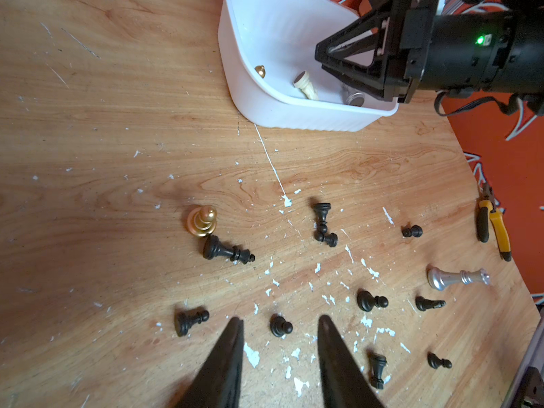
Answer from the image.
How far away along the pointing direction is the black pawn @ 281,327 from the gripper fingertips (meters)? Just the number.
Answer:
0.067
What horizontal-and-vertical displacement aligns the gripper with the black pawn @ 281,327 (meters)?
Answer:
0.002 to the right / 0.096 down
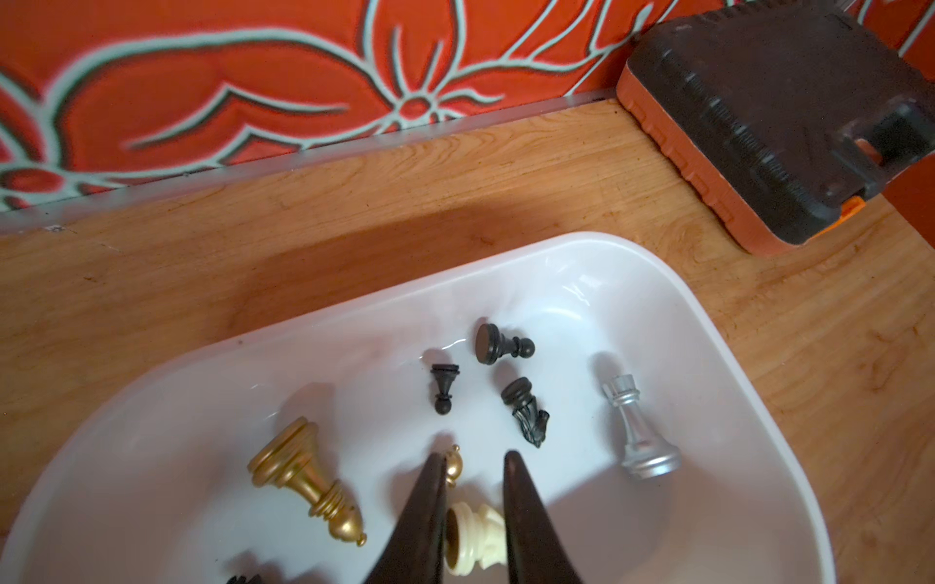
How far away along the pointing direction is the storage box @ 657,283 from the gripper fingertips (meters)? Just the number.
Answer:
0.079
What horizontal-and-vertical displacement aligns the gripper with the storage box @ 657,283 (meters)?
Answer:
0.089 to the right / 0.016 up
